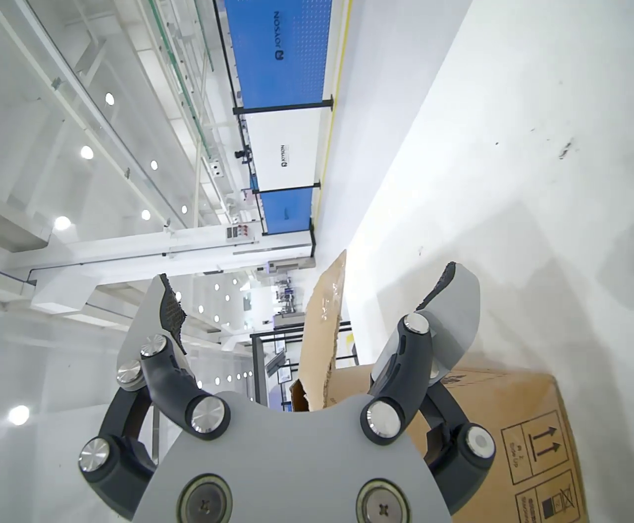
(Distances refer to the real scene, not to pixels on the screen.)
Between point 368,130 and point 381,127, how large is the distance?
27.5 cm

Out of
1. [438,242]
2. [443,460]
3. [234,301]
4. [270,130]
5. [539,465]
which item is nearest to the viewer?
[443,460]

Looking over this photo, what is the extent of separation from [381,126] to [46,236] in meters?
4.212

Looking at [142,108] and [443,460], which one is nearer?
[443,460]

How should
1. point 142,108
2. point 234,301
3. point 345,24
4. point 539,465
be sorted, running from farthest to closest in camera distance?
point 234,301 > point 142,108 > point 345,24 > point 539,465

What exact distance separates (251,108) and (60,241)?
315.6 centimetres

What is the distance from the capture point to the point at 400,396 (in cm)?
6.2

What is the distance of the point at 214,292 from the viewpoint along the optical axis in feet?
18.534

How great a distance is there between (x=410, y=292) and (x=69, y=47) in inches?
198.23

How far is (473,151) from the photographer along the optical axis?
19.3 centimetres

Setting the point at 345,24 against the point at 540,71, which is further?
the point at 345,24

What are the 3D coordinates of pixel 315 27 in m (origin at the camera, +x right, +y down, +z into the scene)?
(0.106, -2.137, 2.116)

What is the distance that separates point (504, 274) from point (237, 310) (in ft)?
19.607

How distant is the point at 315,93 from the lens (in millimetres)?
2632

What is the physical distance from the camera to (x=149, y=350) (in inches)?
2.98

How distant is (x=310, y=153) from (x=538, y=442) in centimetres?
348.6

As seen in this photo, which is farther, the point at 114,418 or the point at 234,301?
the point at 234,301

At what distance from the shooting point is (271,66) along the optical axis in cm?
234.7

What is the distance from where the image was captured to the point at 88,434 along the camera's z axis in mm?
2811

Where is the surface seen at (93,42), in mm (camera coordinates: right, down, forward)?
(-3097, -3141, 3157)

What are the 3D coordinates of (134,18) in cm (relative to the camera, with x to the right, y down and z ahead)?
(-256.1, -359.0, 325.7)

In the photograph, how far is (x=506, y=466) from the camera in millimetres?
127

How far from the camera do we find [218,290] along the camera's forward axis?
5731 millimetres
